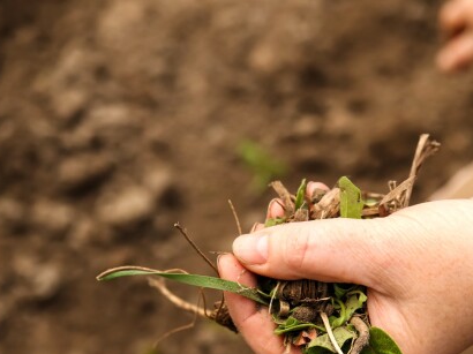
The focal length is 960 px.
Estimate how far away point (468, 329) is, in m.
0.45
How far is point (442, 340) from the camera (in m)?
0.45
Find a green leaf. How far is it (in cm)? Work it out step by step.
Position in the image: (188, 280)
Edges: (99, 275), (268, 301)
Size in the image = √((268 − 99)² + (301 − 275)²) = 171 px
True size ≈ 7.6 cm
Depth = focal length × true size / size in the image = 960 × 7.6 / 171 = 42.7 cm
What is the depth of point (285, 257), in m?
0.42
